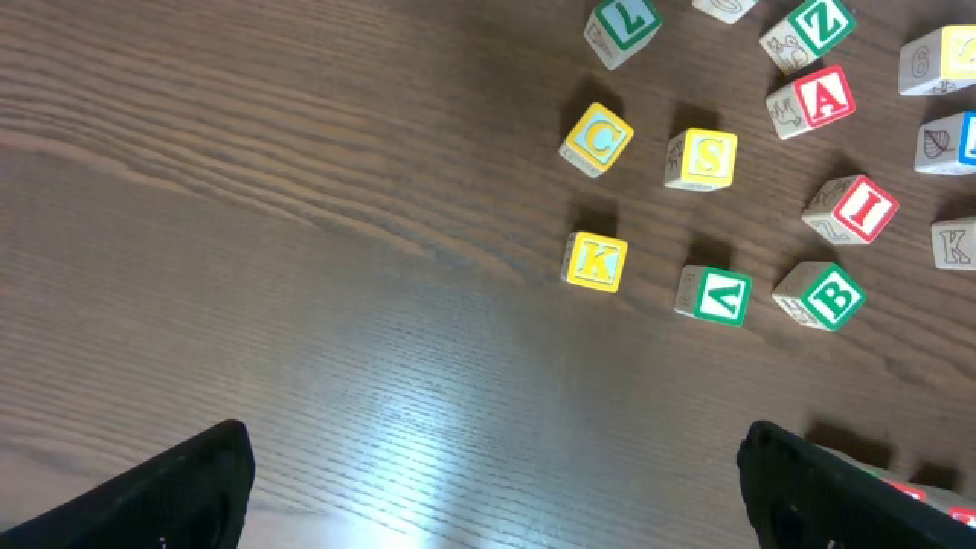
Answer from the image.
In this picture, how far from the camera is the yellowish cube at (595, 258)? 11.2 in
the yellowish cube at (595, 258) how wide 1.3 in
Depth to the light-wood cube at (699, 165), please. 11.1 in
